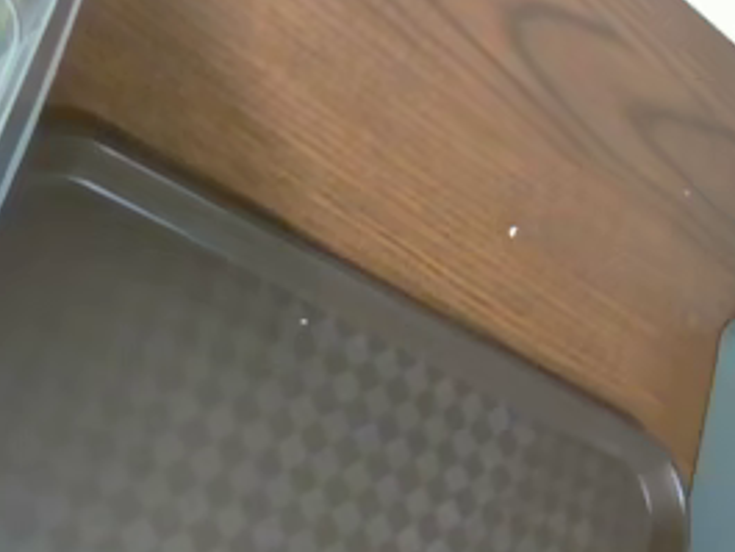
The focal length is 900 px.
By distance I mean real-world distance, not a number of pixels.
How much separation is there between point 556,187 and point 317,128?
153mm

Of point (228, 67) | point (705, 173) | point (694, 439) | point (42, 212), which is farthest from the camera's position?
point (705, 173)

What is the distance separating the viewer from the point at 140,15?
371 millimetres

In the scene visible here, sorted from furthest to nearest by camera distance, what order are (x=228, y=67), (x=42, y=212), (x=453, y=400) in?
(x=453, y=400), (x=228, y=67), (x=42, y=212)

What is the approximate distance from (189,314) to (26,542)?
107 mm

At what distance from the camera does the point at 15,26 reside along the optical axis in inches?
10.56

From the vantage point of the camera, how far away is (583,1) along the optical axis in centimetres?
54.0

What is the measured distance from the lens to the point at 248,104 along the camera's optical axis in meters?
0.395

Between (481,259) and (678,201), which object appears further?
(678,201)

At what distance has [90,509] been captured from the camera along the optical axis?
32.0 cm

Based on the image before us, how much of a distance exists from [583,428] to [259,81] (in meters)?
0.245

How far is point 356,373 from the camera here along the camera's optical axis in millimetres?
402

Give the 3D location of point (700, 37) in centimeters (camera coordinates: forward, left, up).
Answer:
(60.5, -21.1, 15.2)

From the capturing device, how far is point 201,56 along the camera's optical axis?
0.384 metres

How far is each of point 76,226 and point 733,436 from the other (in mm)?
384

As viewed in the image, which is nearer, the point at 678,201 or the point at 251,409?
the point at 251,409

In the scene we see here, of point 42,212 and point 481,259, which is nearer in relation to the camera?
point 42,212

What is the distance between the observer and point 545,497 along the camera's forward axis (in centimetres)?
45.8

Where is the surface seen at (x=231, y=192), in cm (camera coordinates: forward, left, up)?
(38.0, 5.8, 3.5)

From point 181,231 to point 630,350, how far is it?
0.276 m

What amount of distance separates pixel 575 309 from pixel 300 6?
0.702 ft

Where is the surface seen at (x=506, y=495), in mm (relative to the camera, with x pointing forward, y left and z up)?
(443, -66, -107)

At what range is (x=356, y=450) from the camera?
1.296ft
